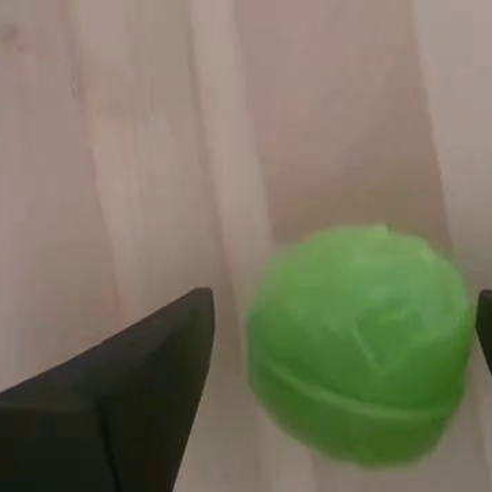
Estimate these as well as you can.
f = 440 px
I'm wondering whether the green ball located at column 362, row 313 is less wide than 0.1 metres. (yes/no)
Yes.
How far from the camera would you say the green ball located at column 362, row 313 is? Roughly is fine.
9 centimetres.
